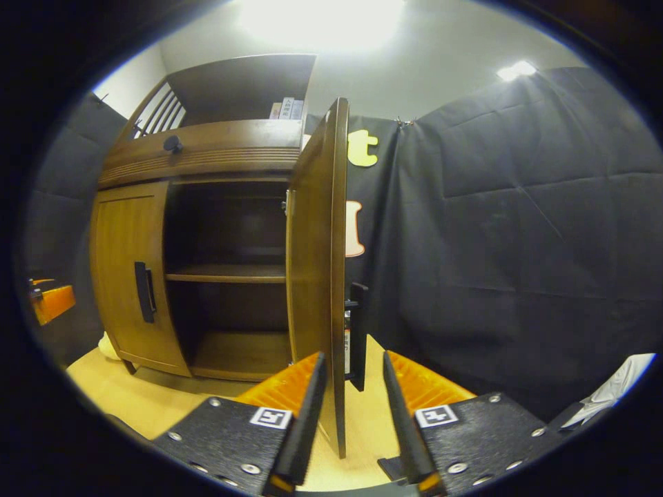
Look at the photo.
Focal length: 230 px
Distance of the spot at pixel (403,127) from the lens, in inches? 40.3
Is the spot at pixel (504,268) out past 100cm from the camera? No.
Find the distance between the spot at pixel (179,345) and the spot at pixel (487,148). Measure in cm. 114.0
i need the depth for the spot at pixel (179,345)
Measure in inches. 14.5
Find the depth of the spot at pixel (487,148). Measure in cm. 58.2
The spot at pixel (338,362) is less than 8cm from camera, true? No.
